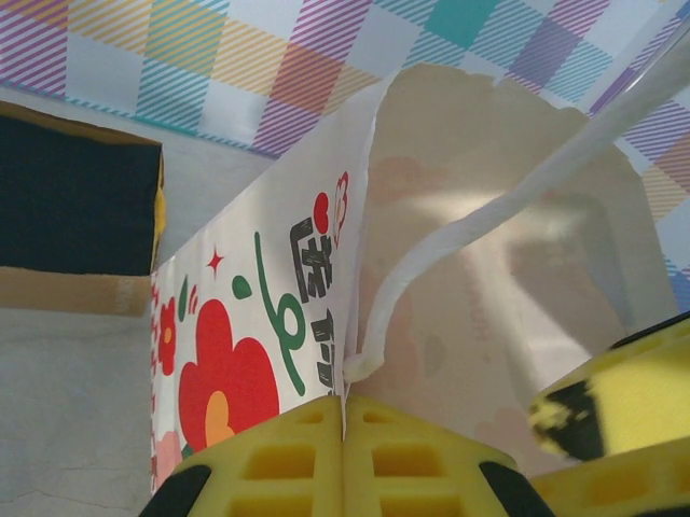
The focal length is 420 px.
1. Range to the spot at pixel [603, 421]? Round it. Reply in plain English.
Roughly 0.12 metres.
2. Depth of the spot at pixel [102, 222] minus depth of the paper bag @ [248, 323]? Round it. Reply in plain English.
I'd say 0.23 metres.
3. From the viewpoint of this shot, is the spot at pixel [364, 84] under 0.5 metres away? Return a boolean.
false
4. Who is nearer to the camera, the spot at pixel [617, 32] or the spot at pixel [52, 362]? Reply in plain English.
The spot at pixel [52, 362], it seems.
